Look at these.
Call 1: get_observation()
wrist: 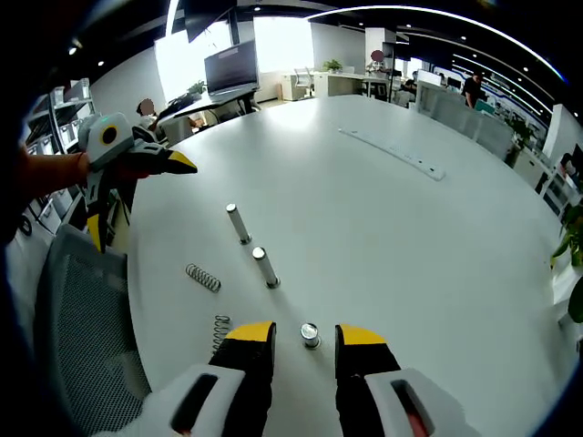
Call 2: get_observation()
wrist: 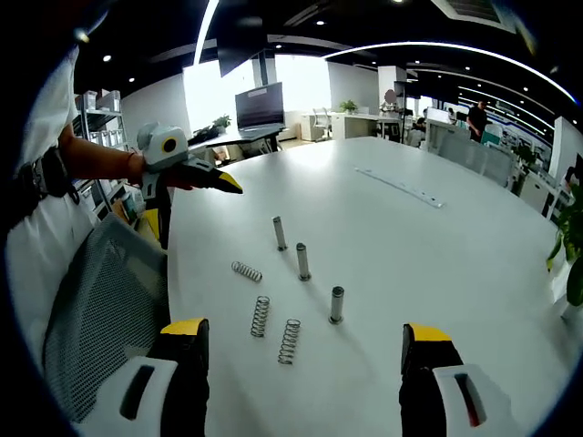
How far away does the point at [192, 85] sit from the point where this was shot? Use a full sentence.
The estimated depth of the point at [192, 85] from the camera is 262.8 centimeters.

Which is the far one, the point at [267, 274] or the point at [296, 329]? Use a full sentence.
Between the point at [296, 329] and the point at [267, 274], the one that lies farther from the camera is the point at [267, 274].

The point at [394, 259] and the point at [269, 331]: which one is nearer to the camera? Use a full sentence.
Measured from the camera, the closer of the point at [394, 259] and the point at [269, 331] is the point at [269, 331].

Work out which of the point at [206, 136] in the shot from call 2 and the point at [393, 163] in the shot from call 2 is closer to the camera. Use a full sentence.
Between the point at [393, 163] in the shot from call 2 and the point at [206, 136] in the shot from call 2, the nearer to the camera turns out to be the point at [393, 163] in the shot from call 2.

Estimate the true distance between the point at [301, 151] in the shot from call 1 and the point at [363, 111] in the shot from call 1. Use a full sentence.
distance from the point at [301, 151] in the shot from call 1 to the point at [363, 111] in the shot from call 1 is roughly 45.5 centimeters

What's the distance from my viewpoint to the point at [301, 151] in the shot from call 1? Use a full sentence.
The point at [301, 151] in the shot from call 1 is at a depth of 39.8 centimeters.

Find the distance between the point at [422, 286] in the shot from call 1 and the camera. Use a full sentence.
The distance from the camera to the point at [422, 286] in the shot from call 1 is 18.6 centimeters.

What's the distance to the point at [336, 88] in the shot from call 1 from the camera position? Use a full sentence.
The distance from the camera to the point at [336, 88] in the shot from call 1 is 293.0 centimeters.

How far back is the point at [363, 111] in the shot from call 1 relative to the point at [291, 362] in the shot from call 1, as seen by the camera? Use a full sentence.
Seen from the camera, the point at [363, 111] in the shot from call 1 lies further off than the point at [291, 362] in the shot from call 1 by about 47.9 centimeters.

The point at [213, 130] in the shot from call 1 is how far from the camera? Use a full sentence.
The distance between the lens and the point at [213, 130] in the shot from call 1 is 59.3 centimeters.

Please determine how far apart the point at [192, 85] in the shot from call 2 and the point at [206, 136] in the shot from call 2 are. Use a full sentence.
distance from the point at [192, 85] in the shot from call 2 to the point at [206, 136] in the shot from call 2 is roughly 197.9 centimeters

